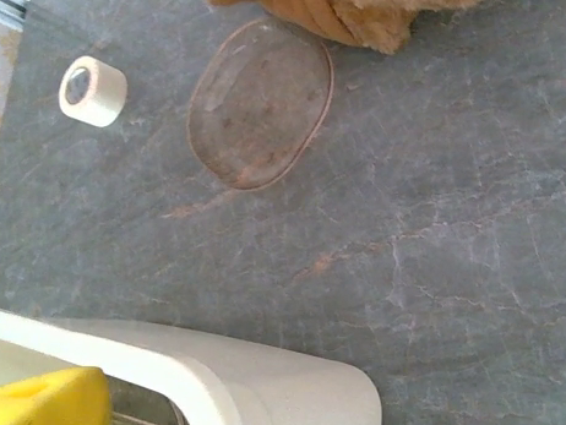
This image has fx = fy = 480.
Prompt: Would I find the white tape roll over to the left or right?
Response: left

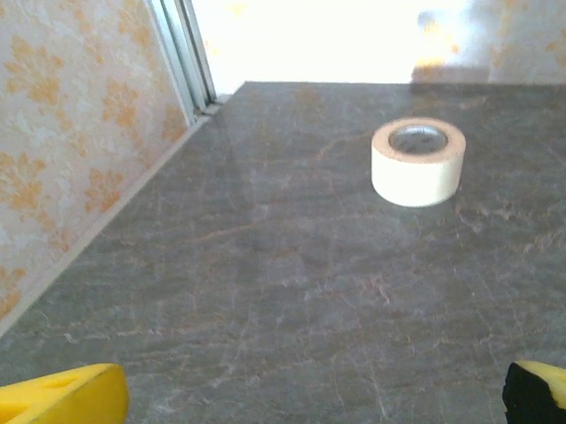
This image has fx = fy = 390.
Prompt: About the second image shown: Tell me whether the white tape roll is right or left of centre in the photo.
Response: right

